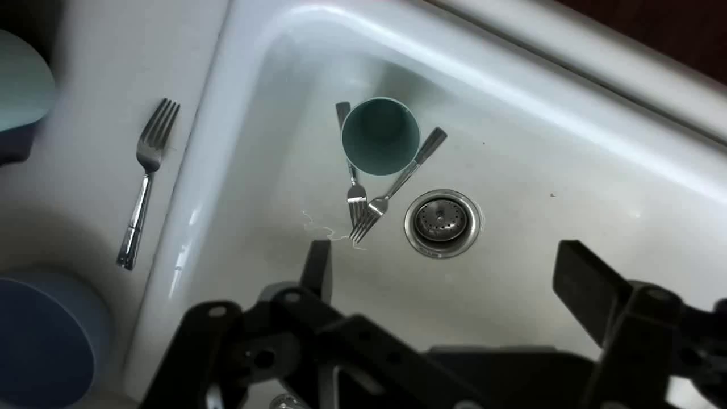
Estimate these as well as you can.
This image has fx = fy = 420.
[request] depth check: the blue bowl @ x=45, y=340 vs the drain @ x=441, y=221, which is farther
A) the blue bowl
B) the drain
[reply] B
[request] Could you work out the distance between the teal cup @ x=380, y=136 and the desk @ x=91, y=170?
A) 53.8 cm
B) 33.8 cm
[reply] B
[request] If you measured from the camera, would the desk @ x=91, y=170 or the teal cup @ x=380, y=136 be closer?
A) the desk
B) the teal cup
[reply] A
